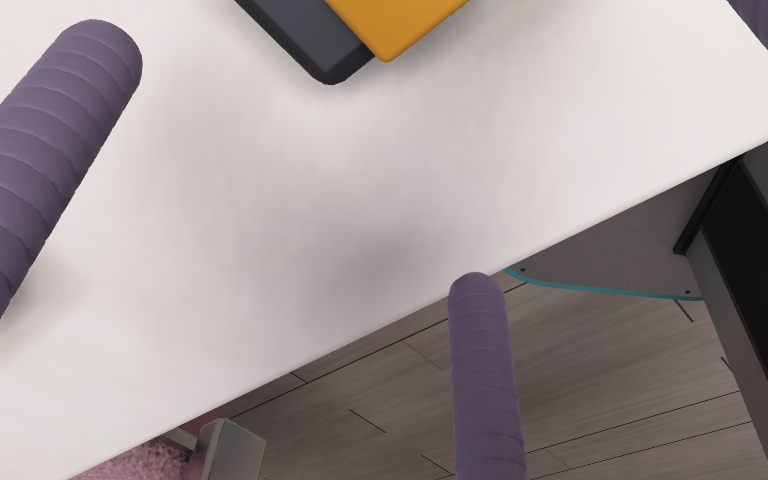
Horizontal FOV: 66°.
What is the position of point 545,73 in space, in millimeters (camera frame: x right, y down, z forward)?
(57, -59, 210)

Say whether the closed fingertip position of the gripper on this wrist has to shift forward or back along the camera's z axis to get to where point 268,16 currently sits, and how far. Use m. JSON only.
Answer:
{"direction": "forward", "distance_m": 0.028}

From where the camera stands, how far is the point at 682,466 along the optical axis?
77.06 inches

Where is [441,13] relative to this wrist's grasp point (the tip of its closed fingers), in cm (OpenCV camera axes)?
(0.9, -2.7, 1.8)

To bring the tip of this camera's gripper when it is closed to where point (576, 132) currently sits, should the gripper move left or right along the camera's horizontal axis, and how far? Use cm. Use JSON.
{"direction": "right", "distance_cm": 6.7}

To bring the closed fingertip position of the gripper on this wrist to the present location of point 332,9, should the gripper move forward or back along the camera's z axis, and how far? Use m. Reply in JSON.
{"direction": "forward", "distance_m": 0.024}

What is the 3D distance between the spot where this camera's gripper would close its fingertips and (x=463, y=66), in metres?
0.083

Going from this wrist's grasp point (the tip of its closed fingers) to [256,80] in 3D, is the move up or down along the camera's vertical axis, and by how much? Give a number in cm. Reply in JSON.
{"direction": "up", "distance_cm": 2.7}

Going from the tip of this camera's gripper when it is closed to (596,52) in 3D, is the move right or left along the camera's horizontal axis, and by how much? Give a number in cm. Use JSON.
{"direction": "right", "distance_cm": 6.7}

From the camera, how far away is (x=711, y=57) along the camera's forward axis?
0.662 feet

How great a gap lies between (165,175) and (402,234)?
0.351 ft

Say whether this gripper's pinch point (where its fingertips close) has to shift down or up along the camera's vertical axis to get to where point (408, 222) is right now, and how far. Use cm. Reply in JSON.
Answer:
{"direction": "down", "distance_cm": 2.5}

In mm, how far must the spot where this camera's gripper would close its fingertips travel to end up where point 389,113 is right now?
91

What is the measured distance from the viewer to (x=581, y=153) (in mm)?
233

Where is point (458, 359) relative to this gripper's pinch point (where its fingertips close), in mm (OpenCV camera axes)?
(13, 64, 19)

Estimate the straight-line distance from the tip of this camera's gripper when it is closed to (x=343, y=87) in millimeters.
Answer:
90

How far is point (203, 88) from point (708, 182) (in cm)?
81.6

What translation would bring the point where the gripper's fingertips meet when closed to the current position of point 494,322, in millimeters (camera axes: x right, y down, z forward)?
(24, 55, 24)

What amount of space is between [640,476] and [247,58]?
2.216 metres

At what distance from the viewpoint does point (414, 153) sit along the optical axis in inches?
9.40
